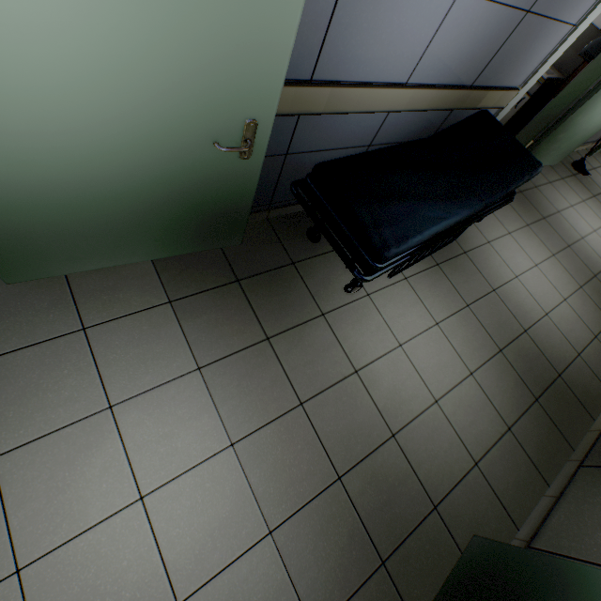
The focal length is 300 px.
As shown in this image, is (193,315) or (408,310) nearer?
(193,315)

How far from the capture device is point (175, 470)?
163 cm

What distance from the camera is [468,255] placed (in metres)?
3.32

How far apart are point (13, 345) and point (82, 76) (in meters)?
1.45

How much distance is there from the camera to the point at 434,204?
210cm

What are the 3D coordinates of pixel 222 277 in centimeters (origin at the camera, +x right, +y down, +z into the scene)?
(-58, -17, 224)

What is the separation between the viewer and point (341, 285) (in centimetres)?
256

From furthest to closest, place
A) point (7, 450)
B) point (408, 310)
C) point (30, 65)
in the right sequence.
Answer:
point (408, 310) > point (7, 450) > point (30, 65)

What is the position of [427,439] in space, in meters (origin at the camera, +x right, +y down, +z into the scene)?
(0.93, 1.02, 2.19)

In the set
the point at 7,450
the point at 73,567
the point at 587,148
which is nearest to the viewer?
the point at 73,567

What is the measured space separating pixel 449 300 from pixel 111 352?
2.82 m

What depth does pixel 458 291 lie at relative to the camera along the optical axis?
9.89 feet

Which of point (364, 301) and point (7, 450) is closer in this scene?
point (7, 450)

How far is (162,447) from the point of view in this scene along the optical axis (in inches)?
65.5

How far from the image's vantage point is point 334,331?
2344 millimetres

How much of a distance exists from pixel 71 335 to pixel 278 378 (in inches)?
49.8

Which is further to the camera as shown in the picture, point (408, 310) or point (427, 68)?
point (408, 310)

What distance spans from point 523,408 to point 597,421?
2.86ft

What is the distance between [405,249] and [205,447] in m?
1.67

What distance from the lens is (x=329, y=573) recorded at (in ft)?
5.43

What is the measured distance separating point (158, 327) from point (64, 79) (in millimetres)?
1305

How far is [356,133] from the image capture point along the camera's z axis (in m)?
2.27

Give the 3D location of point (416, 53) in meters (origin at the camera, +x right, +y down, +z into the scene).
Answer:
(0.72, -1.55, 1.88)
